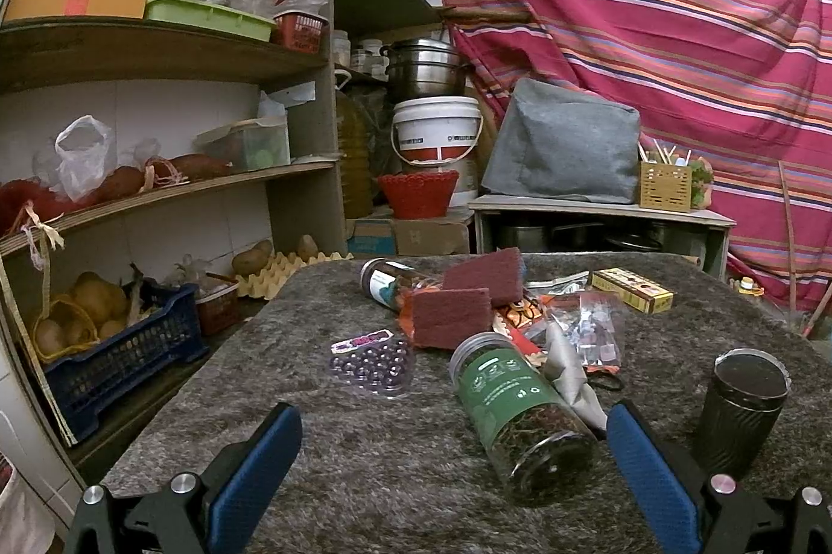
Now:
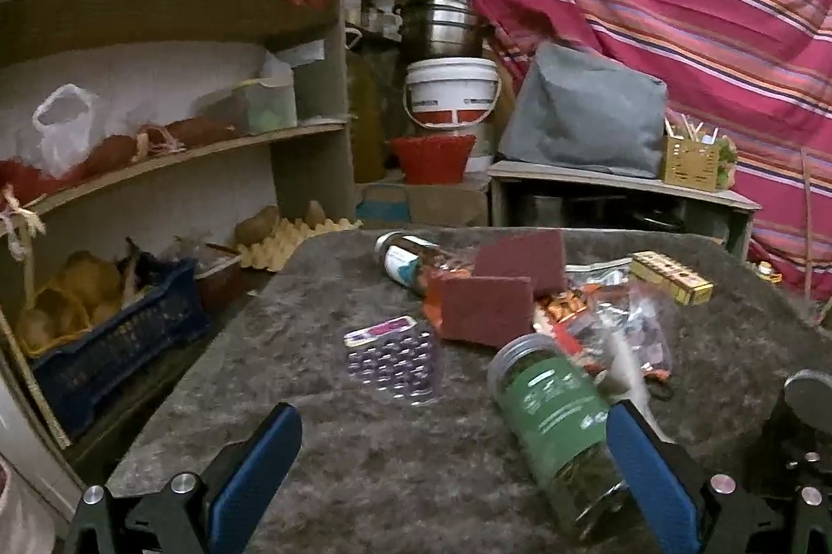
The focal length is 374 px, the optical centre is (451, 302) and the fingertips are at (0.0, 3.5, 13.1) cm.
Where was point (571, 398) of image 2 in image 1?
[511, 377]
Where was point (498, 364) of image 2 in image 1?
[455, 359]
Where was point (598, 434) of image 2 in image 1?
[531, 403]
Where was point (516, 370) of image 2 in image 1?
[468, 361]
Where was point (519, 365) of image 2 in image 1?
[472, 357]
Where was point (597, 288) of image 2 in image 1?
[552, 298]
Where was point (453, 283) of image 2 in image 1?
[422, 296]
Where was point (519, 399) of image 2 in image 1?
[470, 383]
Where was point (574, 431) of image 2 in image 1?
[511, 401]
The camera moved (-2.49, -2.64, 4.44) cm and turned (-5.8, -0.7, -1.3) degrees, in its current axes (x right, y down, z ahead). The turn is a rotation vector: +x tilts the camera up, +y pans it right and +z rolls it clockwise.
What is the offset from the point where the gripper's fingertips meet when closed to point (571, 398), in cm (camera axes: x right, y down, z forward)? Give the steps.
In image 1: (511, 377)
Lens distortion: too large to triangulate
Depth ≈ 18.6 cm
Right of the camera ≈ 6.3 cm
Down from the camera ≈ 5.1 cm
Offset = (right, down, depth) - fingertips = (6.3, 5.1, 18.6) - (0.0, 3.5, 13.1) = (6.3, 1.6, 5.5) cm
If I closed now, would that point be between the fingertips? no
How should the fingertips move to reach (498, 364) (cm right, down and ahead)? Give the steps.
In image 1: (455, 359)
Lens distortion: small
Without the rotation = (455, 359) rotated by (5.8, 0.7, 1.3) degrees = (459, 321)
Parallax in y = 321 - 364 = -43 px
Pixels from centre = 321 - 302 = 19 px
Depth = (focal length * move down - pixels from centre * move ahead) / parallax = (374 * (-2.64) - 19 * 4.44) / (-43) = (-987.36 - 84.36) / (-43) = -1071.72 / (-43) = 24.9 cm
Right of the camera = (x - centre x) * depth / focal length = (498 - 451) * 24.9 / 374 = 3.1 cm
Down from the camera = (y - centre y) * depth / focal length = (364 - 302) * 24.9 / 374 = 4.1 cm
Offset = (right, down, depth) - fingertips = (3.1, 4.1, 24.9) - (0.0, 3.5, 13.1) = (3.1, 0.6, 11.8) cm
If I closed now, would that point be between the fingertips? no
